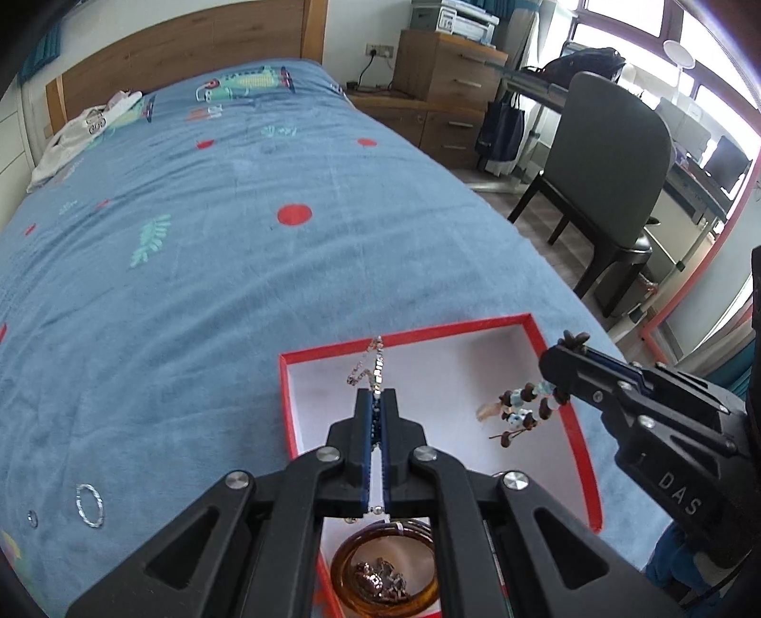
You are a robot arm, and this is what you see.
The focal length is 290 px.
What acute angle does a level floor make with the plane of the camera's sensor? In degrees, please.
39
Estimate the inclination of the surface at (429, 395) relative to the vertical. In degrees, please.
85
